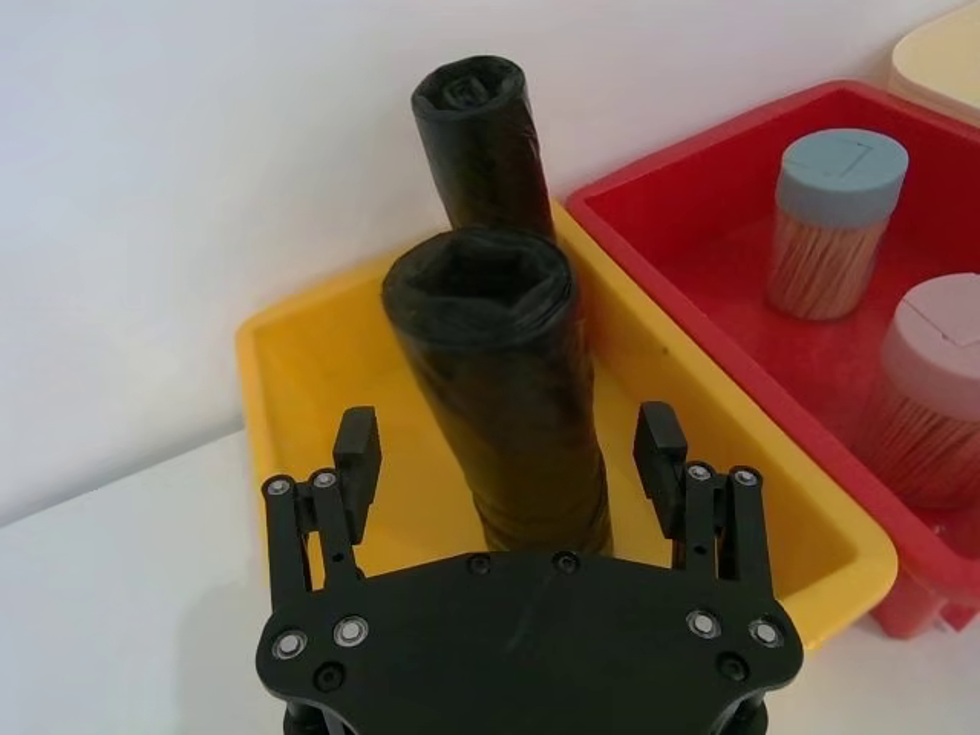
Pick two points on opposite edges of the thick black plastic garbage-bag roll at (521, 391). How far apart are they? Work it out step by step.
True span ≈ 4.3 cm
Edges: (432, 408), (591, 378)
Span in the image = √((591 − 432)² + (408 − 378)²) = 162 px
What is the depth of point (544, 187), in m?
0.24
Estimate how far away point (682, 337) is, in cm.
24.3
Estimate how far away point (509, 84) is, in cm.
21.3
